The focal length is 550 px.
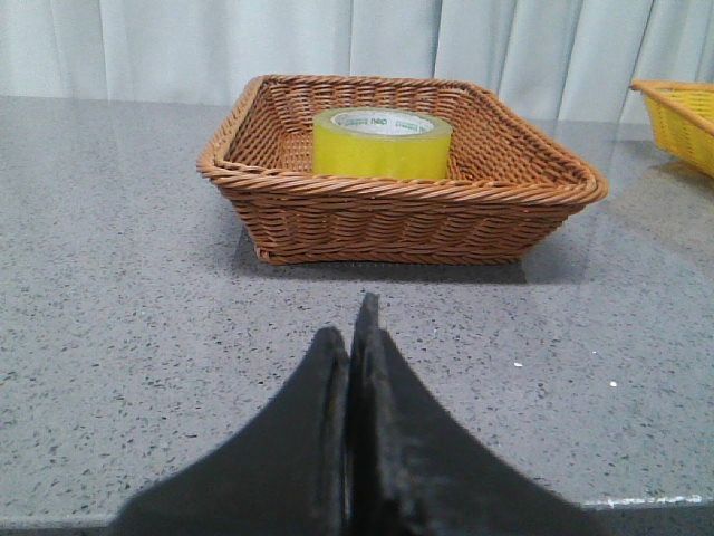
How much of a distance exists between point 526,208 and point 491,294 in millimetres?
56

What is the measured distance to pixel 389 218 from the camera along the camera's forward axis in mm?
314

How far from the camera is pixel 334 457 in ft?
0.24

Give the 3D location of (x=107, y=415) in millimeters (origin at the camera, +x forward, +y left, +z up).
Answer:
(222, 101, -69)

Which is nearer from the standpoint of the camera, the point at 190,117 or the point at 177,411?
the point at 177,411

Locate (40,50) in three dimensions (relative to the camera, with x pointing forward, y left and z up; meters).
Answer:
(0.699, 0.402, 0.244)

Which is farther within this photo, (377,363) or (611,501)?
(611,501)

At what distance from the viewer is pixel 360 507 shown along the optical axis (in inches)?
3.03

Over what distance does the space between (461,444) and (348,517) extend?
0.92 inches

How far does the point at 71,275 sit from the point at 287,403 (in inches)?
11.21

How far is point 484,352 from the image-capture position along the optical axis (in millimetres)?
275

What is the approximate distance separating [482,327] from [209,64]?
57.7 centimetres

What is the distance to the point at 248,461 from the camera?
0.211 ft

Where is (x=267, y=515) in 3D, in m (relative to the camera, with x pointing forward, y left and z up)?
(0.053, 0.009, -0.026)

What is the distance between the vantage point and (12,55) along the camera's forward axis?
0.70 meters

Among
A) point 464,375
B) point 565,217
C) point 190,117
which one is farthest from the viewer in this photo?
point 190,117

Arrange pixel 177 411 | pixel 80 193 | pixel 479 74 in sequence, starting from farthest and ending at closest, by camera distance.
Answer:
pixel 479 74 → pixel 80 193 → pixel 177 411

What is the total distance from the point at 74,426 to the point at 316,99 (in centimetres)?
44.0

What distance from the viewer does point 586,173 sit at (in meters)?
0.34

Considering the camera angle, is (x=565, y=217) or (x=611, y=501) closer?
(x=611, y=501)

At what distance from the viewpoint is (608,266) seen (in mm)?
370

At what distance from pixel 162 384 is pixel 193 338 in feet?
0.11

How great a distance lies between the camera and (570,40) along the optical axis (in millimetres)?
755
